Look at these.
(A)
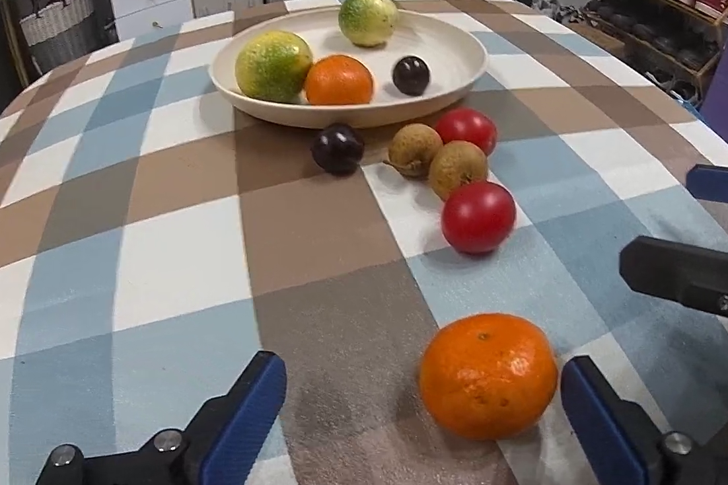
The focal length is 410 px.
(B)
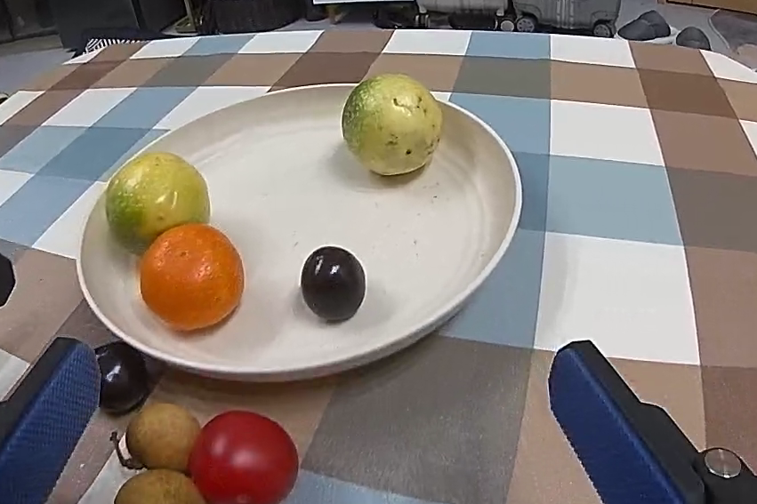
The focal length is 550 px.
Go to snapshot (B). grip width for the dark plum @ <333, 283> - 24 millimetres
